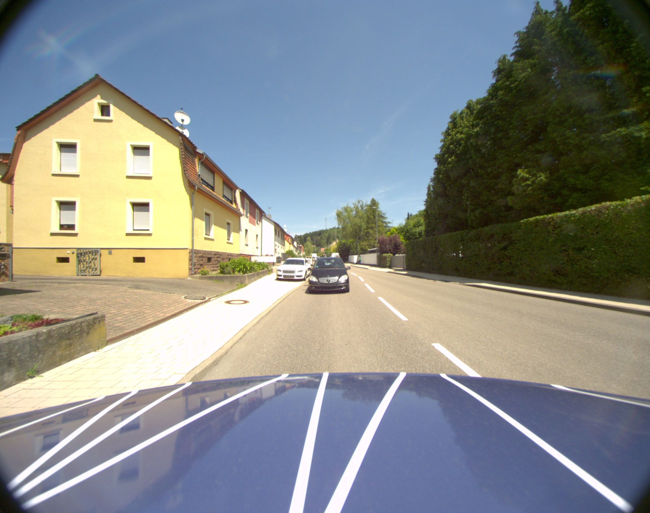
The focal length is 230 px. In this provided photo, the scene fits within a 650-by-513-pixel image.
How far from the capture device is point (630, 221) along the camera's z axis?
635 centimetres

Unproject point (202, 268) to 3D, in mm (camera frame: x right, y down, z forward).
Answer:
(-6969, 525, 12900)

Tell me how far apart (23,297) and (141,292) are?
250 cm

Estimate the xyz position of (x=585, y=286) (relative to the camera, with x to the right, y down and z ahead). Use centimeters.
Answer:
(860, 92, 757)

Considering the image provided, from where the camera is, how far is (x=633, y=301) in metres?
6.48

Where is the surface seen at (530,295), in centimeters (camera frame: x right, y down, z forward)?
(709, 128, 791)

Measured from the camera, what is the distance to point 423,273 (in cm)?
1827

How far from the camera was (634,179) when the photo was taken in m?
7.33

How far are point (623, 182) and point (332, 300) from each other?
10.4m

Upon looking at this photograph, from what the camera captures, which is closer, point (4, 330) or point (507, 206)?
point (4, 330)

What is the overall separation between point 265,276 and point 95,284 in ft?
28.9

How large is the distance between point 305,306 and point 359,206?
49.0 metres

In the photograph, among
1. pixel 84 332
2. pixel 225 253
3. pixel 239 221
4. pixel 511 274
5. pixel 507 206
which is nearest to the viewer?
pixel 84 332

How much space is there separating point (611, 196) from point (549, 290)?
367 centimetres

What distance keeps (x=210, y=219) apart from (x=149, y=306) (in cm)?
887

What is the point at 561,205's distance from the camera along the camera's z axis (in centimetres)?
903

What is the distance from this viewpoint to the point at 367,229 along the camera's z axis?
43.3 m

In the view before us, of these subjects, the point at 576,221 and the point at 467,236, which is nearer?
the point at 576,221

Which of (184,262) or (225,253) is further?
(225,253)

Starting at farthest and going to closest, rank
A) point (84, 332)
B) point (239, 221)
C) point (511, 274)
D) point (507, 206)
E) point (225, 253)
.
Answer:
point (239, 221), point (225, 253), point (507, 206), point (511, 274), point (84, 332)

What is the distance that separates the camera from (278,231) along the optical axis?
42.1 m

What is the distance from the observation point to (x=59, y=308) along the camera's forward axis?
537 centimetres

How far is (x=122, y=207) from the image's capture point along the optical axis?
36.9 ft
